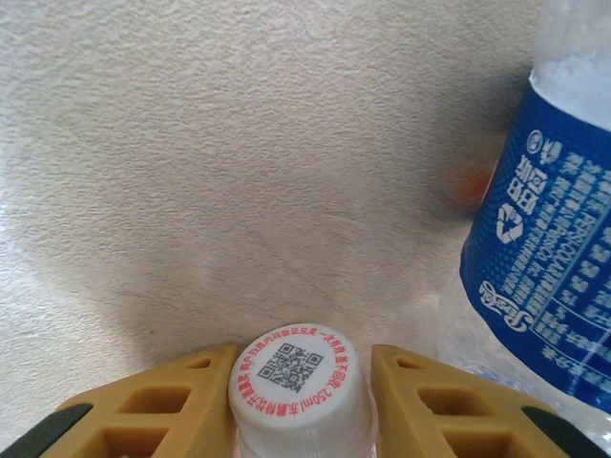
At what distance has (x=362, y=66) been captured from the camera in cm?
6.1

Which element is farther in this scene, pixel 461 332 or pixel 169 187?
pixel 461 332

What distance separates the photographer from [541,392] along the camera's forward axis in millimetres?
66

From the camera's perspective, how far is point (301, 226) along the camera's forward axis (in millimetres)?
76

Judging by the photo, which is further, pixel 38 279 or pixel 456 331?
pixel 456 331

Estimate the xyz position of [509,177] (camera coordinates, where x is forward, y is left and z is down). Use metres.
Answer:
(0.066, -0.036, -0.009)

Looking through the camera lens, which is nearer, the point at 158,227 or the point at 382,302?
the point at 158,227

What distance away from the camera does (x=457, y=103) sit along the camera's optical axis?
0.072m

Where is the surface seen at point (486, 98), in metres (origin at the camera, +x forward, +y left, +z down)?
(0.074, -0.036, -0.025)

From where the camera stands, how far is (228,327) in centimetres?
8.6

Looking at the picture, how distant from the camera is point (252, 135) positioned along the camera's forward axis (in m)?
0.062

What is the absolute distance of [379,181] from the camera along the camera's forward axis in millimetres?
77

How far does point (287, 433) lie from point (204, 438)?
1.5 centimetres

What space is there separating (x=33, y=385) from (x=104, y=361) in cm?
1.4

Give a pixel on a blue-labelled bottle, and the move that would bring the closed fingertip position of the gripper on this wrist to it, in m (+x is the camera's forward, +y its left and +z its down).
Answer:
[548, 259], offset (-0.036, -0.038, -0.029)

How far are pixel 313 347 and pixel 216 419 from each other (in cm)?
2.5

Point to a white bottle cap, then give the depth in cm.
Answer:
[299,380], 7.7 cm

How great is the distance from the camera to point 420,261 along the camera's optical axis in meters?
0.098
